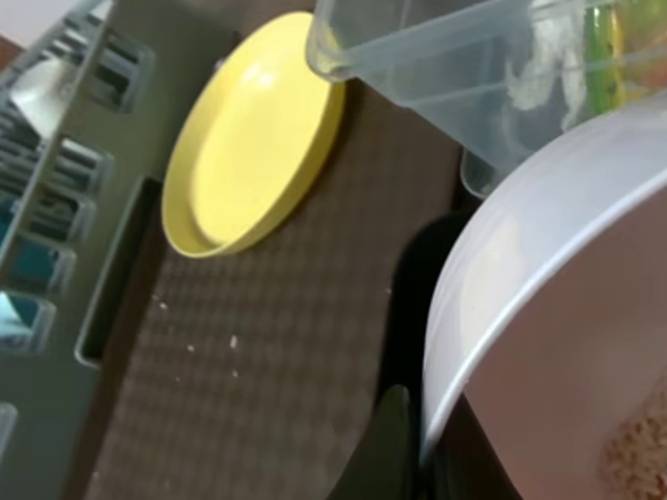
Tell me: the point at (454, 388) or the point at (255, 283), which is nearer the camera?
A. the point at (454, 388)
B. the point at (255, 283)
A. the point at (454, 388)
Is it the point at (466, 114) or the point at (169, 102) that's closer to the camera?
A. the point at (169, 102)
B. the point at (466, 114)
B. the point at (466, 114)
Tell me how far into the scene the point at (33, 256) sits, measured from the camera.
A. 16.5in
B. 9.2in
A. 16.5in
